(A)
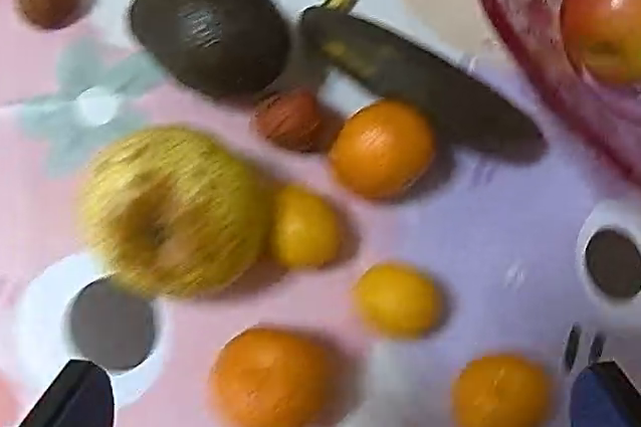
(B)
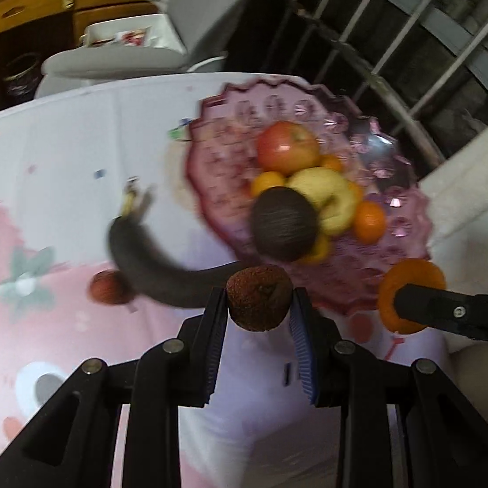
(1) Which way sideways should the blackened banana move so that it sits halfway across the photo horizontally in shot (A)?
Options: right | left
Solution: left
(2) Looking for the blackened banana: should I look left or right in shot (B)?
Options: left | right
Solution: left
